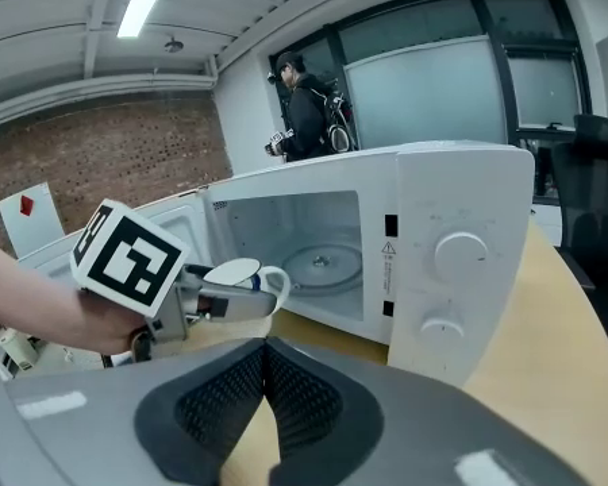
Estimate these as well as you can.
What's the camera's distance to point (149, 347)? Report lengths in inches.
It's roughly 5.4 in from the lens.
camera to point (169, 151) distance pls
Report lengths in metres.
It's roughly 2.406 m from the lens.
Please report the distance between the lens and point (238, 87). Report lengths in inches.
Point (238, 87) sits about 98.1 in away.
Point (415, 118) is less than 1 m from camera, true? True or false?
false
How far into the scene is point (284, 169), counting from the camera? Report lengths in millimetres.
It's about 237 mm away.
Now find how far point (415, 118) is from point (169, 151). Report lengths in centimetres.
It's about 313.4 cm.
